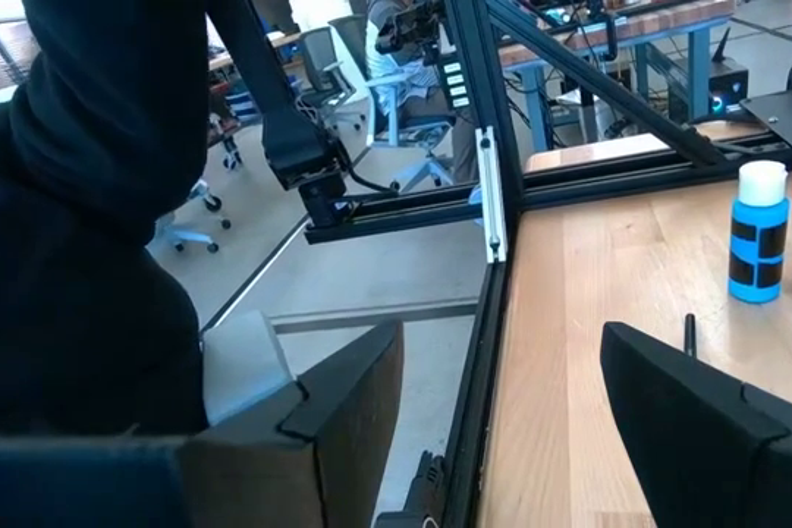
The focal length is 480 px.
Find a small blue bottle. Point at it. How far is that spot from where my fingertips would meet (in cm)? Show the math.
Where the fingertips would meet: pixel (509, 342), depth ≈ 10.9 cm
Small blue bottle: pixel (760, 206), depth ≈ 31.3 cm
Forward = object depth − fingertip depth = 31.3 − 10.9 = 20.4 cm
Right of the fingertips ≈ 18.6 cm
Down from the fingertips ≈ -5.4 cm
Distance = √(forward² + right² + down²) = √(20.4² + 18.6² + (-5.4)²) = 28.1 cm
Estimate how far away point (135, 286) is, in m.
0.387
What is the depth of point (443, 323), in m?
1.723
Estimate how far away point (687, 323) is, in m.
0.340
